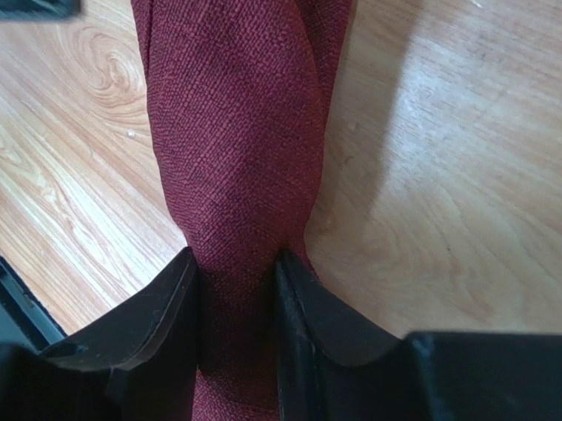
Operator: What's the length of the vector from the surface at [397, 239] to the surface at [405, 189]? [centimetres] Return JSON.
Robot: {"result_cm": 1.5}
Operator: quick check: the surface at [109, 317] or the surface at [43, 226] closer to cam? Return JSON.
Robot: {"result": "surface at [109, 317]"}
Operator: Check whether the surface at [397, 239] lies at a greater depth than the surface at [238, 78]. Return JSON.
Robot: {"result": true}
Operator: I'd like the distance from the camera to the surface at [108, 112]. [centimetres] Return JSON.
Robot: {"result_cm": 20.3}
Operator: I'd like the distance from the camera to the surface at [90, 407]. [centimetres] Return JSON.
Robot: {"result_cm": 4.9}
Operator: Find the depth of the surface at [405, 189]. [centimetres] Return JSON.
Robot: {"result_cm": 13.7}
